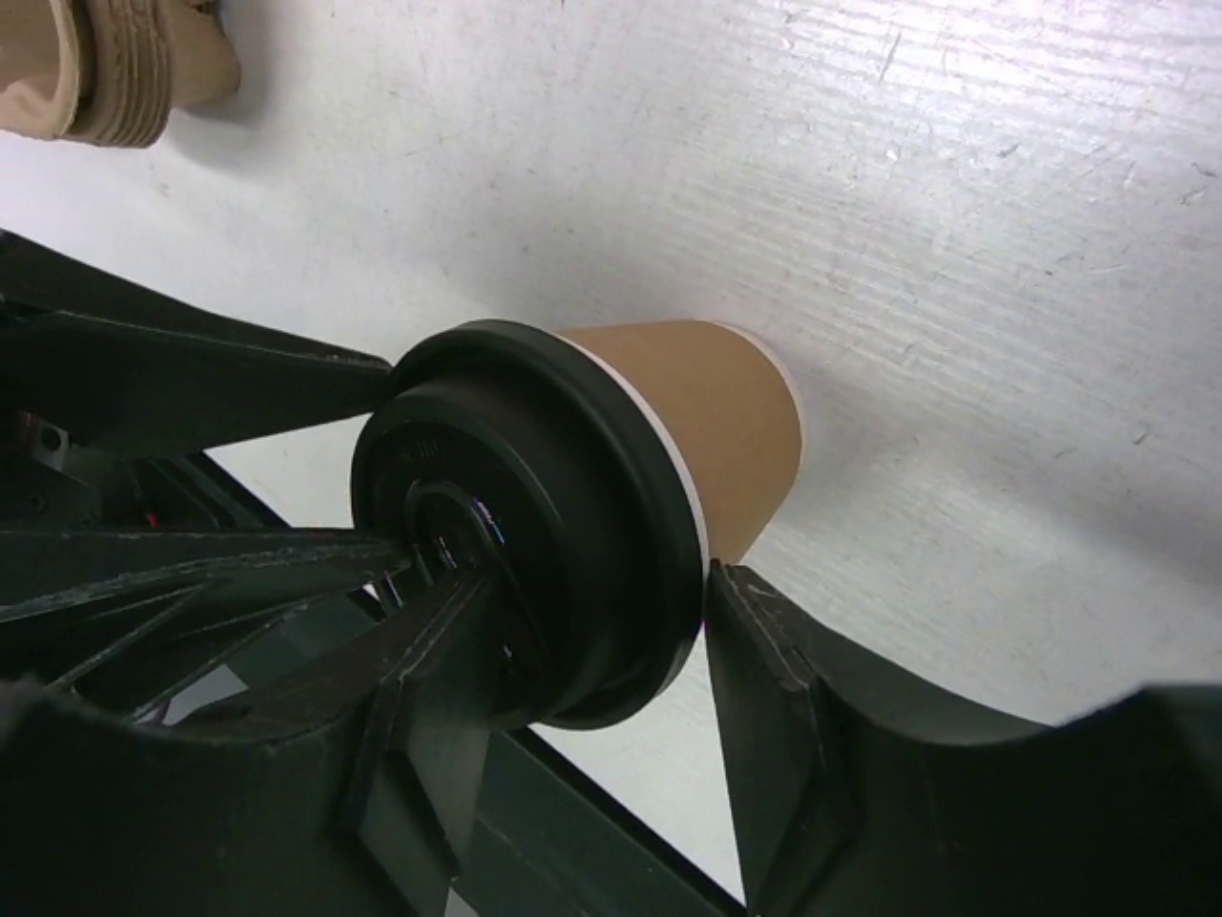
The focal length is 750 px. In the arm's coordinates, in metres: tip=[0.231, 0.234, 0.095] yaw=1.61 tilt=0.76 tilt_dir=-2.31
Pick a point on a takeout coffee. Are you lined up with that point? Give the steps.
Takeout coffee: pixel (709, 417)
Spot straight below the gripper: (592, 550)
Gap right in the image ≈ 0.010 m
Gap up in the image ≈ 0.021 m
Image right, in the arm's axes = (cos(yaw), sin(yaw)) = (cos(1.61), sin(1.61)) = (-0.039, 0.999)
Image up, in the arm's axes = (-sin(yaw), cos(yaw)) = (-0.999, -0.039)
Move = gap right × image right + gap up × image up = 0.010 × (-0.039, 0.999) + 0.021 × (-0.999, -0.039) = (-0.021, 0.009) m
New position = tip + move = (0.231, 0.234) + (-0.021, 0.009) = (0.210, 0.243) m
Length of the move = √((-0.021)² + 0.009²) = 0.023 m
Lined up (within 0.02 m)? 0.023 ≥ 0.02, so no
